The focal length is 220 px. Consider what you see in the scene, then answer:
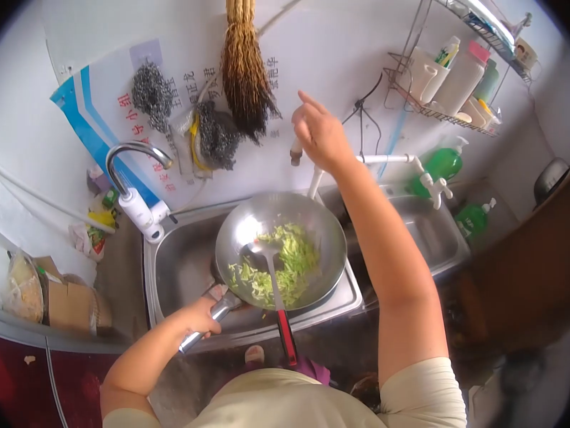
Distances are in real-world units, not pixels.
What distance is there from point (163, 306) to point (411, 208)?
0.900m

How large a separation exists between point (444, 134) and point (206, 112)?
710 millimetres

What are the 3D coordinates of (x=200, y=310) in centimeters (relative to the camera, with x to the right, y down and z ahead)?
(-15.1, 17.1, 34.6)

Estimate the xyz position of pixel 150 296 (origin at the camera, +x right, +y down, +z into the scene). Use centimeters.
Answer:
(-32.9, 19.7, 43.8)

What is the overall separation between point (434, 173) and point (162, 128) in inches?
32.27

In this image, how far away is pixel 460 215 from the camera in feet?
2.274

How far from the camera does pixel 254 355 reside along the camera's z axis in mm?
1041

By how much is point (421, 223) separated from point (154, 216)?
909 millimetres

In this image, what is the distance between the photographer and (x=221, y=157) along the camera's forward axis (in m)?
0.403

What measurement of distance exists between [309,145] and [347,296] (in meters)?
0.391

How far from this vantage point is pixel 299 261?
22.98 inches

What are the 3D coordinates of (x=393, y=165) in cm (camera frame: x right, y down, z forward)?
(39.3, -18.2, 71.8)

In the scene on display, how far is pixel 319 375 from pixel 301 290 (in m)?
0.248

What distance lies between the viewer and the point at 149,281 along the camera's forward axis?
1.502 feet

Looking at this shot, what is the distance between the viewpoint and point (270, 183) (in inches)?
25.87

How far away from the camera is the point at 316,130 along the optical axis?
0.280 meters

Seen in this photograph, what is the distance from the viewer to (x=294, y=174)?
0.635 metres

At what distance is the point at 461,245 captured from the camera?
63.7cm
